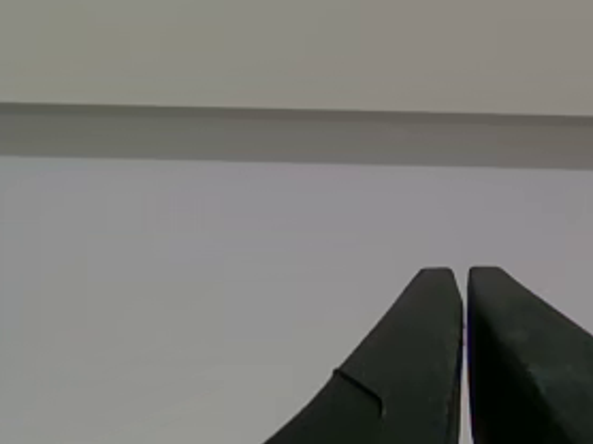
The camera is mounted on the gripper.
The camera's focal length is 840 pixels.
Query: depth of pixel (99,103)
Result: 46.7 cm.
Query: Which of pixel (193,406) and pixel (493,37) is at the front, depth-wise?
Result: Pixel (493,37).
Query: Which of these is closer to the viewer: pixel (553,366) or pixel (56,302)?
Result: Pixel (553,366).
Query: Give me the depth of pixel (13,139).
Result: 50.5 cm.
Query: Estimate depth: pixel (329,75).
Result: 46.2 cm.
